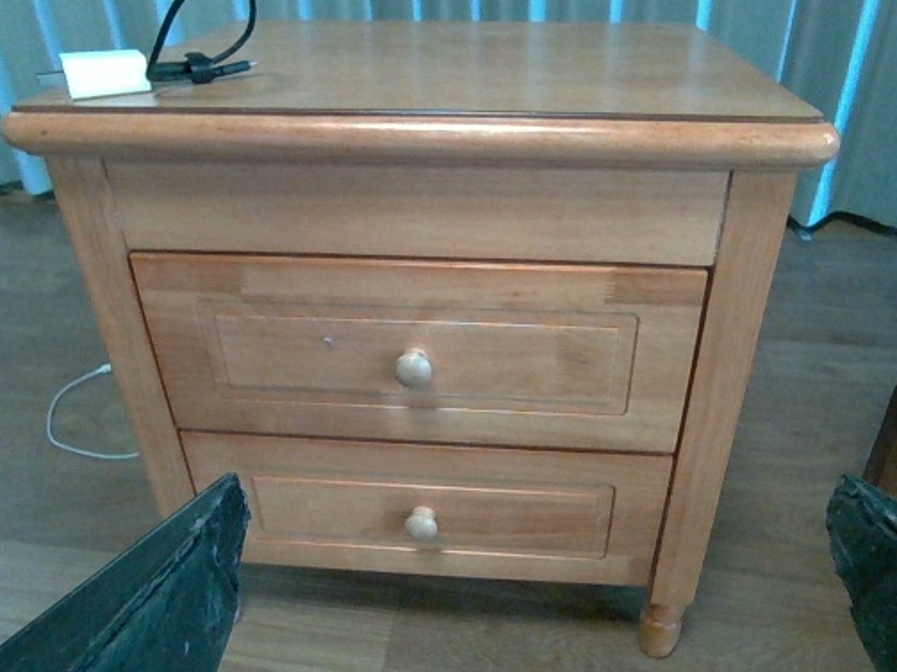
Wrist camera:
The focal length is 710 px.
How long is the drawer at <473, 353> in reality? Give it in millimetres. 370 mm
I'm trying to tell which is farther from the camera, the wooden nightstand or the round pale knob at <421, 528>. the round pale knob
How far apart are the wooden nightstand at <430, 278> and the drawer at <473, 353> in real space, point to point? Give it in millimetres. 63 mm
Can you tell how far the drawer at <473, 353> is from the camera? Give it in millimetres. 482 mm
